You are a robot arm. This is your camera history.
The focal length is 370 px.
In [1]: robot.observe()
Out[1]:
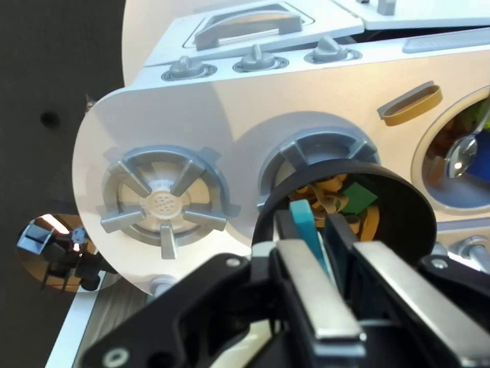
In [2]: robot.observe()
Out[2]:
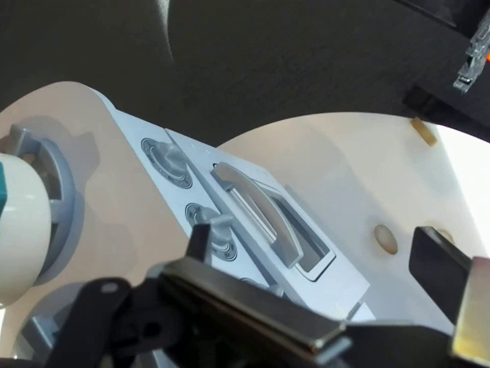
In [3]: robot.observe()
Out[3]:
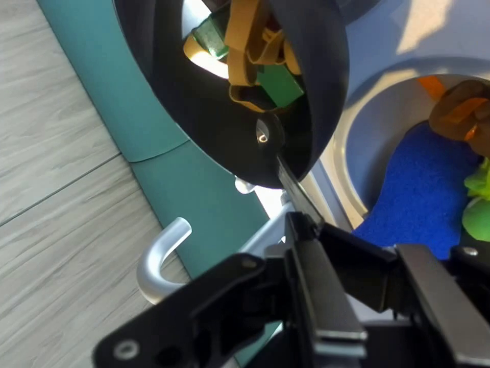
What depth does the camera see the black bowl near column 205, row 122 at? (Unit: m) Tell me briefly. Close to 0.279 m.
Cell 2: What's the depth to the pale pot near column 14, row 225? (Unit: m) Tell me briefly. 0.245 m, roughly.
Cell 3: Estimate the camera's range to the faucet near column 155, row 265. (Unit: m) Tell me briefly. Somewhere near 0.312 m.
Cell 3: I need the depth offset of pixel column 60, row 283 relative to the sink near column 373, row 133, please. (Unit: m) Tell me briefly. The gap is 1.056 m.
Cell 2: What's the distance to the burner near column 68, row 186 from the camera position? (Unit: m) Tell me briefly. Roughly 0.303 m.
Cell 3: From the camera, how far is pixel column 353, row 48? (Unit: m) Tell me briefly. It's about 0.249 m away.
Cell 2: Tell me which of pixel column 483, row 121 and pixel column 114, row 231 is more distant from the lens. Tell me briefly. Pixel column 483, row 121 is the more distant one.
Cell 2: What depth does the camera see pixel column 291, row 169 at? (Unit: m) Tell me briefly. Maybe 0.701 m.
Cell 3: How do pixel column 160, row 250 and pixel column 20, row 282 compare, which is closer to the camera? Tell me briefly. Pixel column 160, row 250 is in front.
